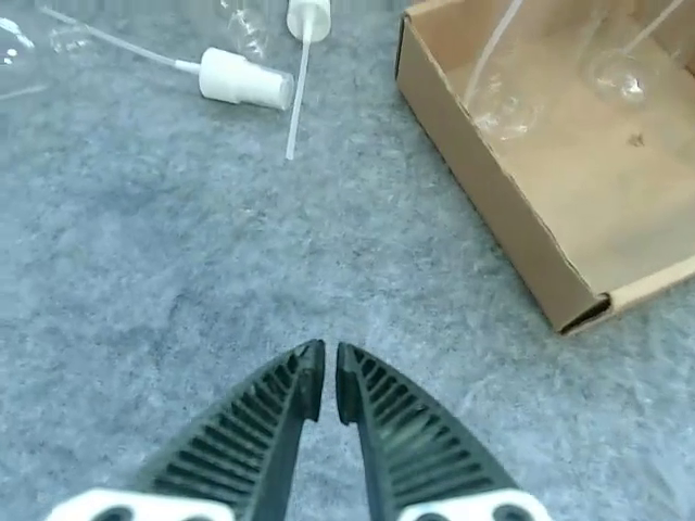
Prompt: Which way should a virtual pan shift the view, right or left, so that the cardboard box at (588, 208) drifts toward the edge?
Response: Left.

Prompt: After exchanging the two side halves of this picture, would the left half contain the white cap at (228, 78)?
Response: No.

